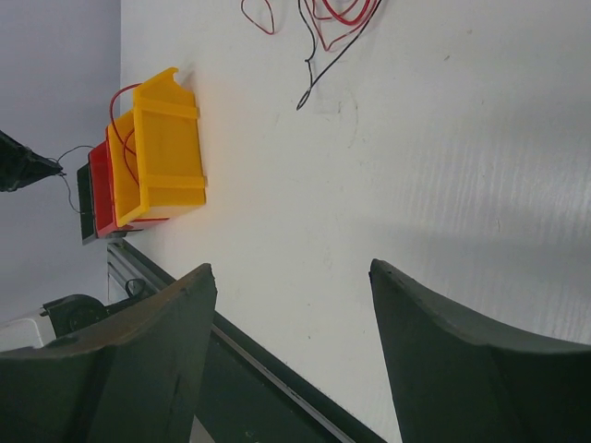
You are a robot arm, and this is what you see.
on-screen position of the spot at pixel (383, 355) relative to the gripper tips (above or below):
Below.
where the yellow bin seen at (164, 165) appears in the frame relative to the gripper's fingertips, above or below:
Above.
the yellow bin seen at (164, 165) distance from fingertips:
31.5 centimetres.
